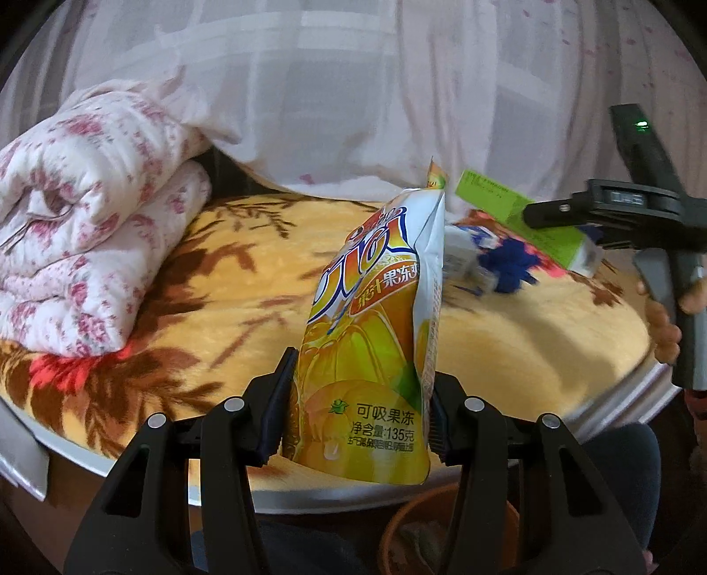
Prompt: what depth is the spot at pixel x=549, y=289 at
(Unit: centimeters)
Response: 41.1 centimeters

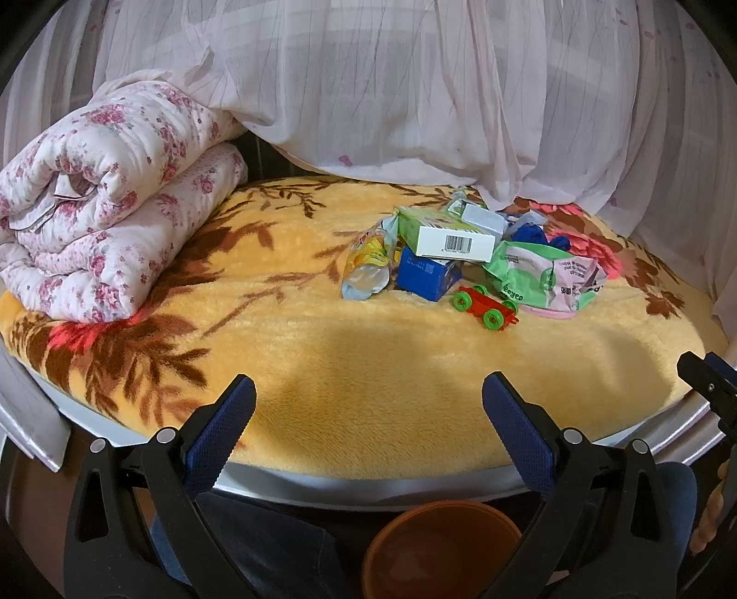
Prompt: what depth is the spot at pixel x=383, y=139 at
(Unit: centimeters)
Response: 58.0 centimeters

